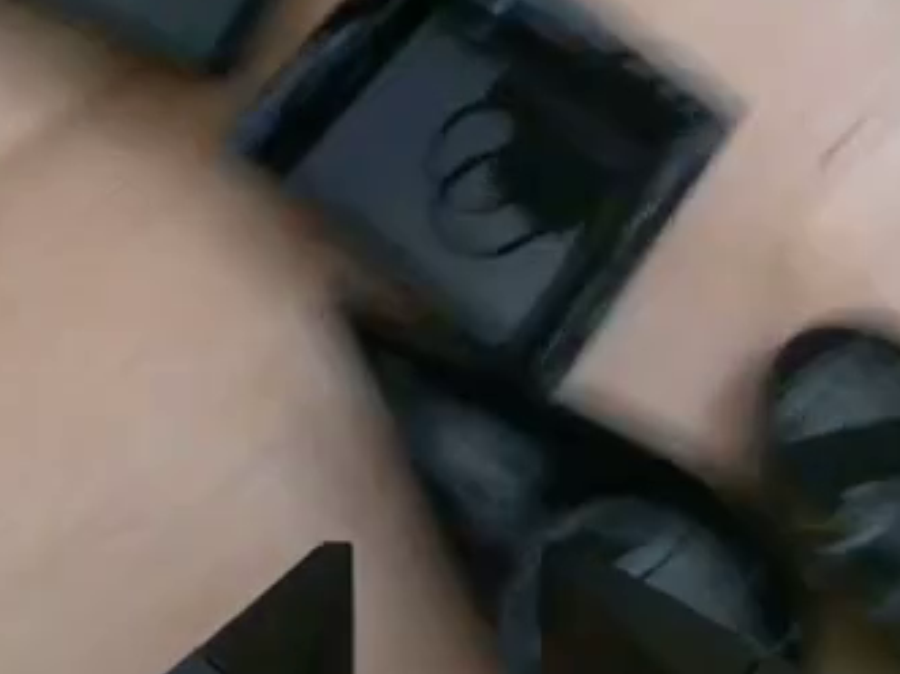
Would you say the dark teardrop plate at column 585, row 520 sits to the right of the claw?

Yes.

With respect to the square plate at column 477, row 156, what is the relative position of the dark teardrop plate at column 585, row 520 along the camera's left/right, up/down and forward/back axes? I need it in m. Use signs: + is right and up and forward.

(0.014, -0.057, -0.015)

